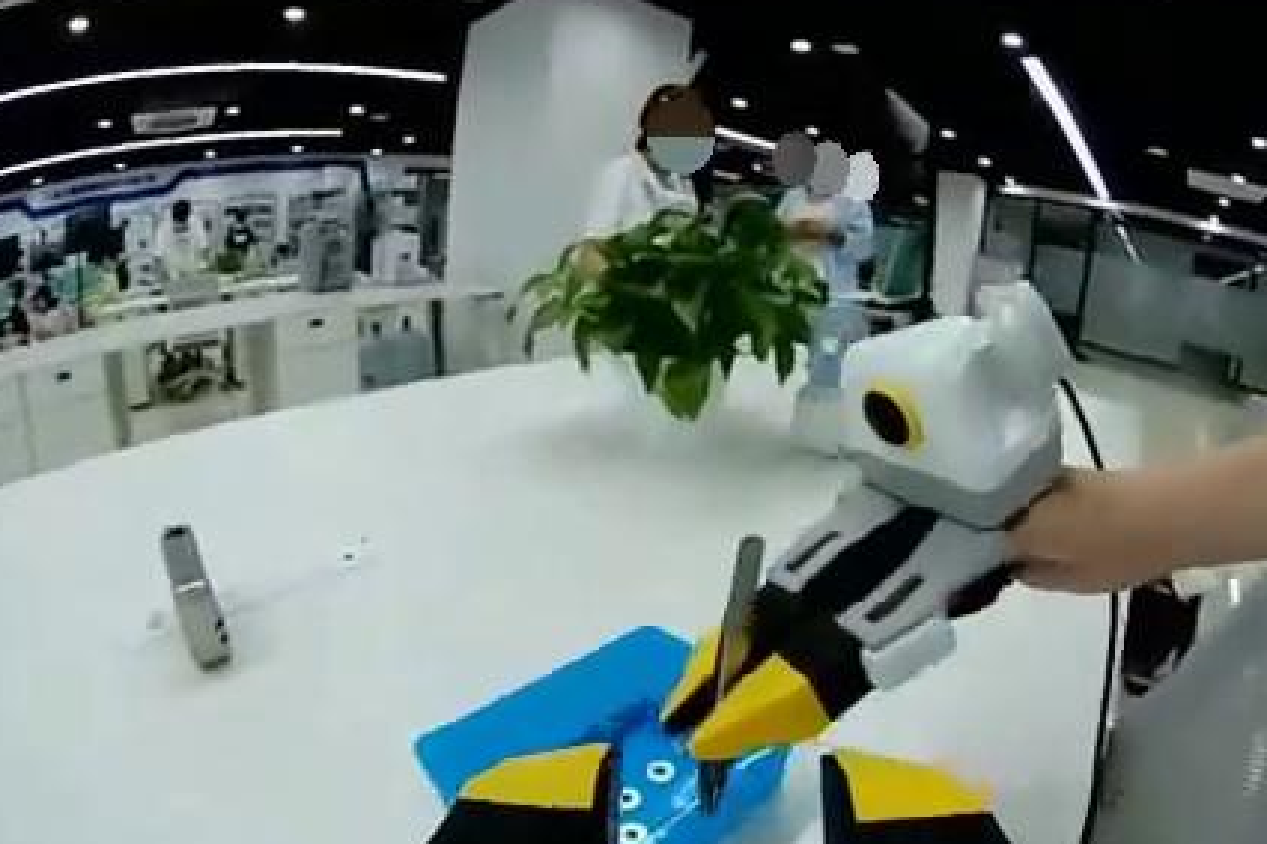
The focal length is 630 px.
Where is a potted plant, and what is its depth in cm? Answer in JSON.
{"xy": [678, 296], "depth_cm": 67.5}
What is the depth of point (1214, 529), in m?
0.206
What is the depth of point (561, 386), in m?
1.095
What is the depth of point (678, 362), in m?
0.730
